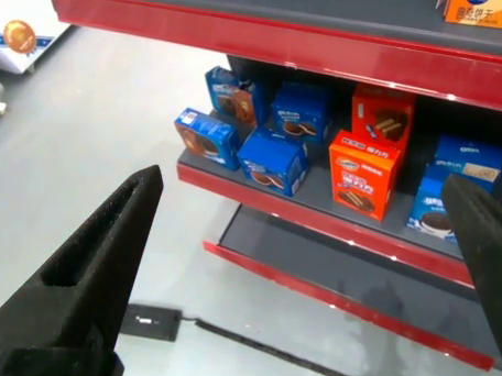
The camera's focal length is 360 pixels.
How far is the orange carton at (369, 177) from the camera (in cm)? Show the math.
Real size ≈ 10.6 cm
Edges: (331, 164), (393, 186)
Size in the image = √((393 - 331)² + (186 - 164)²) = 66 px
Depth = focal length × real size / size in the image = 360 × 10.6 / 66 = 57.8 cm
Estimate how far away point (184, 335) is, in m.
1.14
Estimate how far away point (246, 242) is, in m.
1.18
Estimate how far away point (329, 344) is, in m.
1.06
